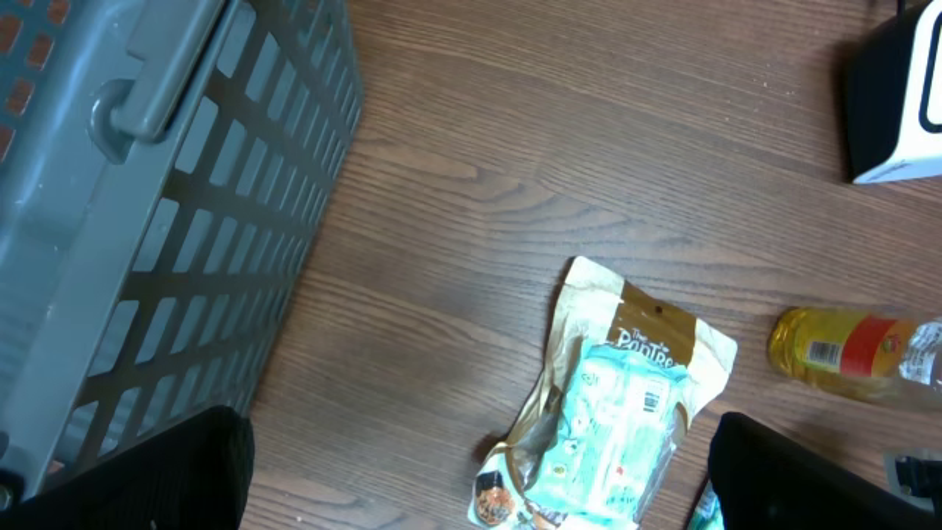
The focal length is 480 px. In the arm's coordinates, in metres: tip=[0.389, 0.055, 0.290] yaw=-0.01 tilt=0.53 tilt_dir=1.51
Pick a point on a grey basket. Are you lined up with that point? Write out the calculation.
Grey basket: at (195, 171)
Going straight down, the gripper lands at: (460, 333)
Offset right in the image ≈ -0.100 m
Offset up in the image ≈ 0.073 m
Image right, in the arm's axes = (cos(yaw), sin(yaw)) = (cos(-0.01), sin(-0.01)) = (1.000, -0.010)
Image up, in the arm's axes = (-sin(yaw), cos(yaw)) = (0.010, 1.000)
Move = offset right × image right + offset up × image up = -0.100 × (1.000, -0.010) + 0.073 × (0.010, 1.000) = (-0.099, 0.074) m
Goal = tip + move = (0.389, 0.055) + (-0.099, 0.074) = (0.290, 0.129) m
Distance to move = √((-0.099)² + 0.074²) = 0.124 m
Lined up (within 0.02 m)? 0.124 ≥ 0.02, so no
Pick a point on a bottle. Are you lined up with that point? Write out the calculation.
Bottle: at (861, 354)
Going straight down, the gripper lands at: (460, 333)
Offset right in the image ≈ 0.264 m
Offset up in the image ≈ -0.006 m
Image right, in the arm's axes = (cos(yaw), sin(yaw)) = (cos(-0.01), sin(-0.01)) = (1.000, -0.010)
Image up, in the arm's axes = (-sin(yaw), cos(yaw)) = (0.010, 1.000)
Move = offset right × image right + offset up × image up = 0.264 × (1.000, -0.010) + (-0.006) × (0.010, 1.000) = (0.264, -0.009) m
Goal = tip + move = (0.389, 0.055) + (0.264, -0.009) = (0.653, 0.046) m
Distance to move = √(0.264² + (-0.009)²) = 0.264 m
Lined up (within 0.02 m)? 0.264 ≥ 0.02, so no
